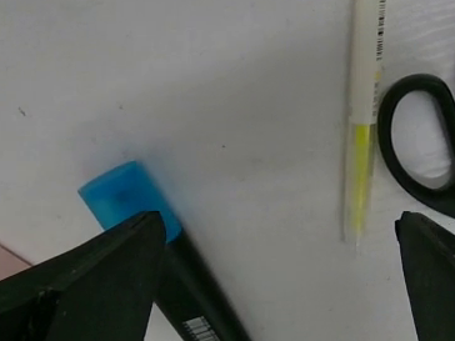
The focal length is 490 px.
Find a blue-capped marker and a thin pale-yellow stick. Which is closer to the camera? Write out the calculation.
Blue-capped marker: at (169, 284), depth ~ 19.0 cm
Thin pale-yellow stick: at (364, 99), depth ~ 16.6 cm
Compare the depths: 16.6 < 19.0
Closer to the camera: thin pale-yellow stick
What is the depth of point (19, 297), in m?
0.082
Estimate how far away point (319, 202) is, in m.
0.188
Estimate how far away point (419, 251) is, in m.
0.129
